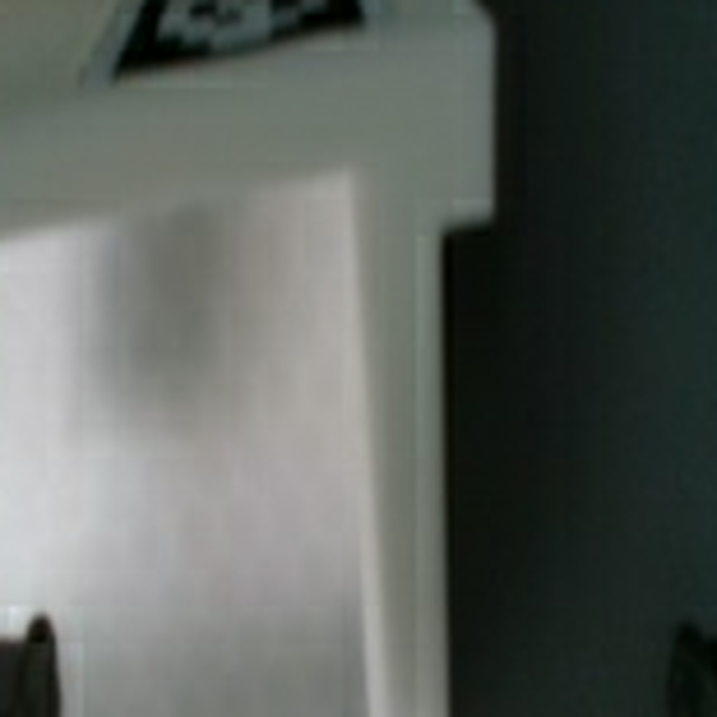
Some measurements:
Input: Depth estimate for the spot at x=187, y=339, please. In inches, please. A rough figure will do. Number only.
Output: 4
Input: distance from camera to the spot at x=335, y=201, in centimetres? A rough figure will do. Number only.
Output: 10
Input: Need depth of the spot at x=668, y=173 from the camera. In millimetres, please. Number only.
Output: 106
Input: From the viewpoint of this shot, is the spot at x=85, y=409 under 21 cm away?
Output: yes
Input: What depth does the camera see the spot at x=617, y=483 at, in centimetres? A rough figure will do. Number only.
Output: 12
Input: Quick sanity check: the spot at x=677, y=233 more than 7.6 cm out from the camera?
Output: yes
